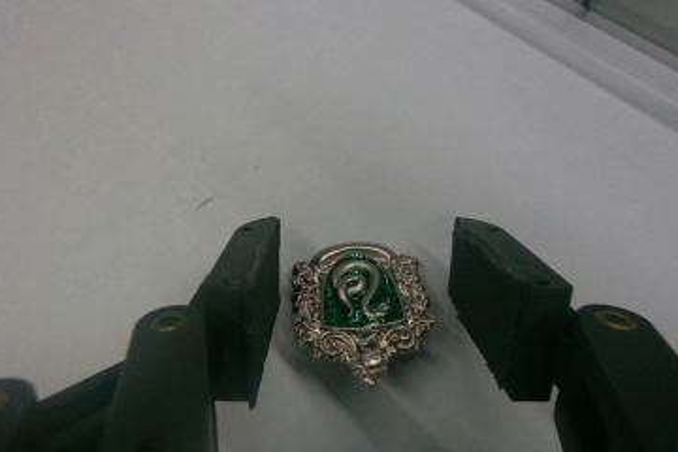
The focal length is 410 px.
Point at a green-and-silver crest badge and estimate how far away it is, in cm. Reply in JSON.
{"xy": [364, 319], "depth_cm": 9.9}
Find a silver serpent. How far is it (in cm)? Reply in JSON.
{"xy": [347, 281], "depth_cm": 10.5}
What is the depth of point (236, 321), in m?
0.068
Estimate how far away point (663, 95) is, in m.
0.137
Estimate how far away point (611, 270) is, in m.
0.112
